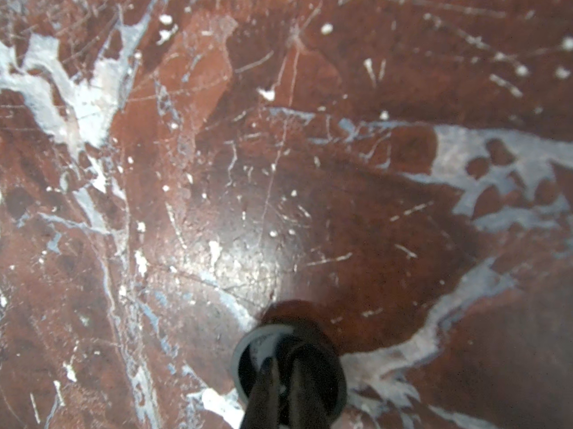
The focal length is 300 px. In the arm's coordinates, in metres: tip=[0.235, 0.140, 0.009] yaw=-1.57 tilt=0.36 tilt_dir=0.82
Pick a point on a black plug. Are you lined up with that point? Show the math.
Black plug: pixel (247, 360)
Spot straight below the gripper: (283, 370)
Error right in the image ~ -0.013 m
Error up in the image ~ -0.001 m
Image right, in the arm's axes = (cos(yaw), sin(yaw)) = (cos(-1.57), sin(-1.57)) = (0.001, -1.000)
Image up, in the arm's axes = (-sin(yaw), cos(yaw)) = (1.000, 0.001)
Move = error right * image right + error up * image up = -0.013 * (0.001, -1.000) + (-0.001) * (1.000, 0.001) = (-0.001, 0.013) m
Goal = tip + move = (0.235, 0.140) + (-0.001, 0.013) = (0.234, 0.153) m
Distance to move = sqrt((-0.001)**2 + 0.013**2) = 0.013 m
Lined up (within 0.02 m)? 0.013 < 0.02, so yes
